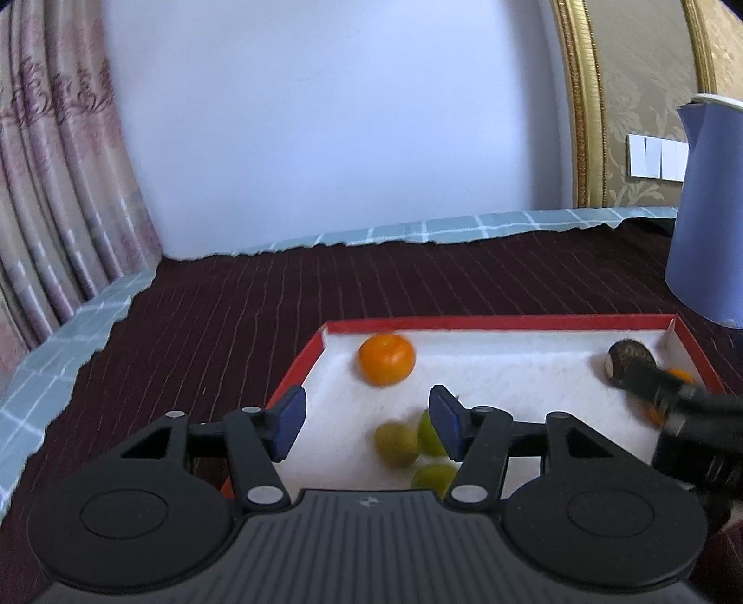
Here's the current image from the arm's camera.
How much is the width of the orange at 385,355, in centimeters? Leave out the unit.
4.3
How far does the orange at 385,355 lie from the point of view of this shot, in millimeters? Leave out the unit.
255
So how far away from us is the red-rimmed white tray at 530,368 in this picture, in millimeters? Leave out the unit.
248
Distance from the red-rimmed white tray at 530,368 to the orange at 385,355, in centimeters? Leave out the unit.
11.4
